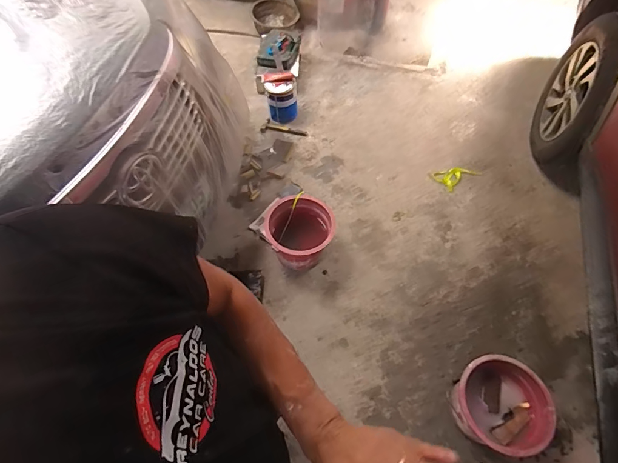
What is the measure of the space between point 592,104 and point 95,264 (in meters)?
1.816

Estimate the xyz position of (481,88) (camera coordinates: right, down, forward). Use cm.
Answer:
(99.0, -82.2, 207.6)

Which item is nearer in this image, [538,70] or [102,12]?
[102,12]

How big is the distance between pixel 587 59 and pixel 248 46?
1732 mm

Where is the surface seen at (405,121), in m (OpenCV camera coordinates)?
(0.526, -0.600, 1.974)

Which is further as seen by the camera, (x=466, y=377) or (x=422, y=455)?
(x=466, y=377)

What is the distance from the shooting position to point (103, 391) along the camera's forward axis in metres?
0.201

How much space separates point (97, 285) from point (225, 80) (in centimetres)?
132.7

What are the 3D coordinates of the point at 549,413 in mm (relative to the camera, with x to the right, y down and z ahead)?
(720, 545, 1083)

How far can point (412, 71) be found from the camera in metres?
2.194

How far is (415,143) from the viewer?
1.897 m

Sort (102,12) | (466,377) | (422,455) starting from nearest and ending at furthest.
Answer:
(422,455) < (102,12) < (466,377)

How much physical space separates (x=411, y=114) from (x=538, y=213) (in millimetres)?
816

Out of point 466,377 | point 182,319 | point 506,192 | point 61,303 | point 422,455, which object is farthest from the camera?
point 506,192

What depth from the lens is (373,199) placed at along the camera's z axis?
5.654 ft

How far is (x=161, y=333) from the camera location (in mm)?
244

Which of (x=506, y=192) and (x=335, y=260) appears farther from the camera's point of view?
(x=506, y=192)

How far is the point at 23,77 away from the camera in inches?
32.55

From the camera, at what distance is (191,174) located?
113.0 centimetres

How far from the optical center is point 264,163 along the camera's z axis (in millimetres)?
1791

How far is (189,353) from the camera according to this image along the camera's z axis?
26.3 cm

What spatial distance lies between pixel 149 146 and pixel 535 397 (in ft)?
4.510

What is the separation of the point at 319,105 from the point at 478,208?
994 millimetres
